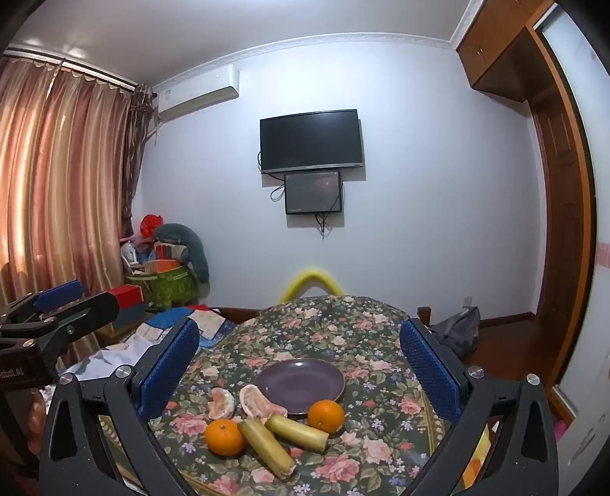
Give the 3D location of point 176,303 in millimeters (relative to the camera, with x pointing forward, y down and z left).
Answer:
(1472, 386, 897)

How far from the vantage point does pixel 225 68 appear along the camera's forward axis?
1.53 metres

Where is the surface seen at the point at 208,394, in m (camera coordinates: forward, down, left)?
(0.404, 0.306, 0.200)

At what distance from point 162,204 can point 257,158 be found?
102.6cm

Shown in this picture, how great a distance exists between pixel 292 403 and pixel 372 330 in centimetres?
40.1

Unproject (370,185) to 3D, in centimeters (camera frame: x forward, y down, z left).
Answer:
(162.1, -44.0, -46.2)

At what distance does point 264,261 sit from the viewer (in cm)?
182.0

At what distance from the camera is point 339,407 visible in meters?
0.33

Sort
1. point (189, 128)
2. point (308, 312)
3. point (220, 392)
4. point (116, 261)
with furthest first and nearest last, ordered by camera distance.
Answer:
1. point (189, 128)
2. point (116, 261)
3. point (308, 312)
4. point (220, 392)

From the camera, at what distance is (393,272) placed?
65.56 inches

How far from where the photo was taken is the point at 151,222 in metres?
1.90

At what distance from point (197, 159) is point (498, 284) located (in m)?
2.79

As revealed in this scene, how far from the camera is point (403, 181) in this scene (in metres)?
1.57

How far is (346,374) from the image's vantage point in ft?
1.64

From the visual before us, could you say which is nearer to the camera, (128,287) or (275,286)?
(128,287)

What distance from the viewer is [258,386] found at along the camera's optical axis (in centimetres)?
44.7

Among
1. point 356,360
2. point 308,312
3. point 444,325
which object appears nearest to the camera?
point 356,360

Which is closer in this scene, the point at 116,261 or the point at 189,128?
the point at 116,261

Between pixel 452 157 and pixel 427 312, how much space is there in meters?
1.21

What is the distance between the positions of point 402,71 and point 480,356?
2245mm

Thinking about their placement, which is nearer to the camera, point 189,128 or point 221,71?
point 221,71

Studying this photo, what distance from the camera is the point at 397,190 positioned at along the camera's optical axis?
5.211 feet

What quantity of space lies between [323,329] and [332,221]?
1.05m
